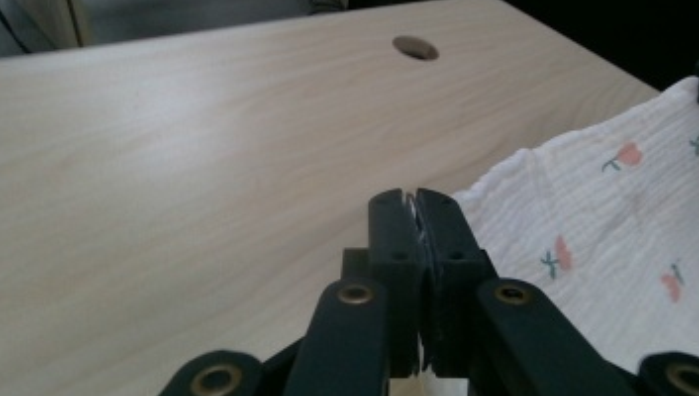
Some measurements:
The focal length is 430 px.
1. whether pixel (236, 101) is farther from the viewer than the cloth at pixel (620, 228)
Yes
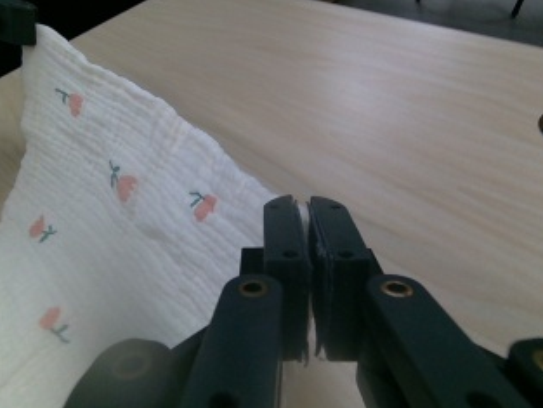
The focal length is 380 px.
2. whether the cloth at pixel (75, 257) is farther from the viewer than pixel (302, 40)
No
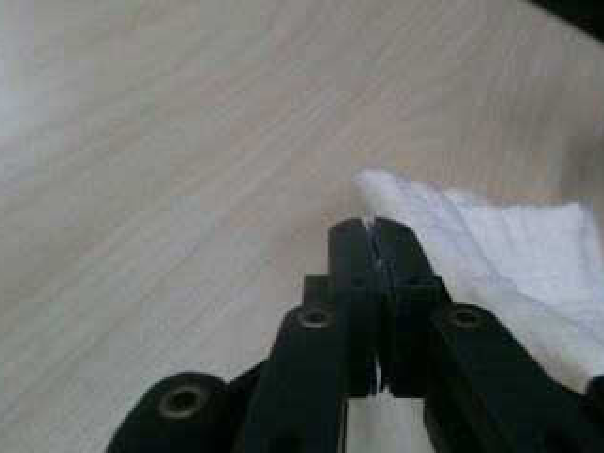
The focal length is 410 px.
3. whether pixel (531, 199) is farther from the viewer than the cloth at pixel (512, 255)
Yes
